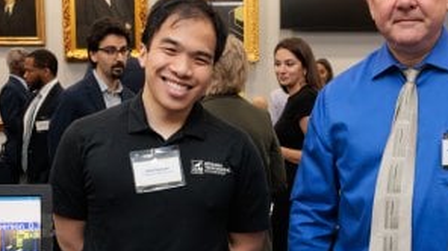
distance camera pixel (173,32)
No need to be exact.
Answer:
It's roughly 167 cm from the lens.
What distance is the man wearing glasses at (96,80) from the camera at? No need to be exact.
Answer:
About 333 cm from the camera.
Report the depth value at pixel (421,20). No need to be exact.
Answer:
About 165 cm from the camera.
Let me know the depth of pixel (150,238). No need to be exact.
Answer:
Close to 167 cm.
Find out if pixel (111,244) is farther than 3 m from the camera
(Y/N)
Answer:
N
